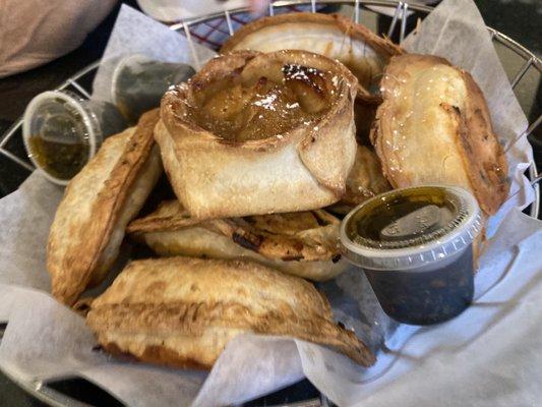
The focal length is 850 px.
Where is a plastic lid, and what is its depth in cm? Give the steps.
Position in the image: (410, 227)
Edges: (341, 242), (479, 213)
Apparent size = √((479 - 341)² + (242 - 213)²) = 141 px
Real size ≈ 6.5 cm
Depth = focal length · real size / apparent size = 850 · 6.5 / 141 = 39.2 cm
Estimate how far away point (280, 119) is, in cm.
43.1
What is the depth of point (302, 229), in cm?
43.1
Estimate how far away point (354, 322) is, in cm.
44.3
